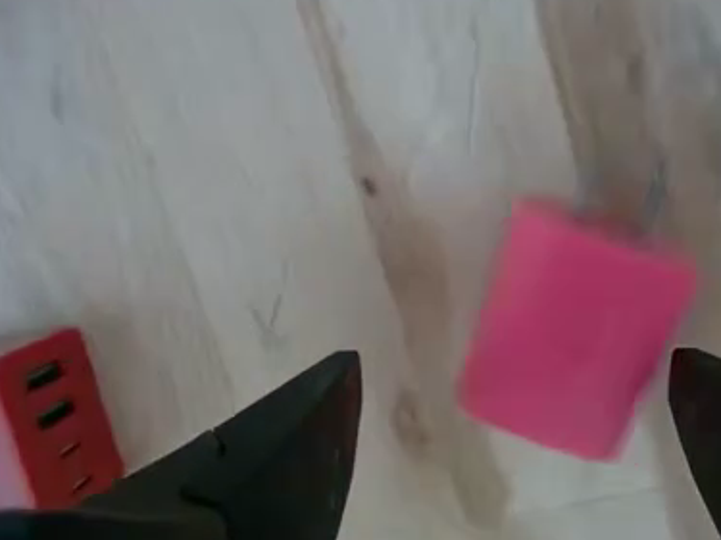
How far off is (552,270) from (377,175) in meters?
0.049

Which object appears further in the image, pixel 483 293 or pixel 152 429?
pixel 152 429

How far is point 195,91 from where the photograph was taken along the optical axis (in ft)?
0.490

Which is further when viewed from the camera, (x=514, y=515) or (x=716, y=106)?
(x=514, y=515)

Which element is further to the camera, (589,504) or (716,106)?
(589,504)

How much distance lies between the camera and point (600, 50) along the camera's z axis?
12.3 centimetres

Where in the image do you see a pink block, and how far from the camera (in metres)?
(571, 325), 0.114 metres

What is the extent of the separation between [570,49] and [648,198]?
3.6 centimetres

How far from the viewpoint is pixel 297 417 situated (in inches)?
3.17

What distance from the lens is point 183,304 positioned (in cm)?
16.5

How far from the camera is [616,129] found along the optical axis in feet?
0.413

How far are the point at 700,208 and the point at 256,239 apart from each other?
0.335 feet

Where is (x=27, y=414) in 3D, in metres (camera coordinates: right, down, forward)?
(-0.076, 0.033, 0.157)

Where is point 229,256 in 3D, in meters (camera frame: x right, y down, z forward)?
(-0.031, -0.003, 0.158)

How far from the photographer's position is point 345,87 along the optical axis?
0.139 m

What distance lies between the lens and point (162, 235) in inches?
6.35

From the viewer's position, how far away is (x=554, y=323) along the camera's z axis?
0.115m

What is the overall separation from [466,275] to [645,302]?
0.145ft
